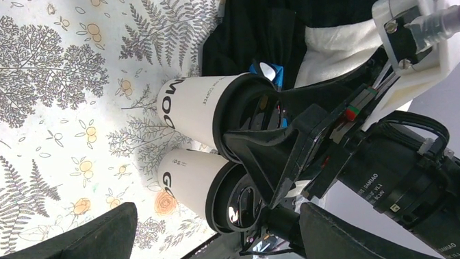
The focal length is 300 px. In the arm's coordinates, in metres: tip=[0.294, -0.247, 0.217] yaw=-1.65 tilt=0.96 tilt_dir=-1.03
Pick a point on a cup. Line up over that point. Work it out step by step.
Cup: at (205, 181)
Going straight down, the gripper lands at: (55, 134)
Offset right in the picture ~ 0.102 m
Offset up in the picture ~ -0.054 m
Picture right, in the arm's axes = (cos(yaw), sin(yaw)) = (cos(-1.65), sin(-1.65)) = (-0.079, -0.997)
Picture up, in the arm's axes = (-sin(yaw), cos(yaw)) = (0.997, -0.079)
Move = offset right * picture right + offset up * picture up = 0.102 * (-0.079, -0.997) + (-0.054) * (0.997, -0.079) = (-0.062, -0.097) m
Goal = tip + move = (0.294, -0.247) + (-0.062, -0.097) = (0.232, -0.344) m
Distance to move = sqrt((-0.062)**2 + (-0.097)**2) = 0.115 m
Lined up to begin with (within 0.02 m)? 0.115 >= 0.02, so no
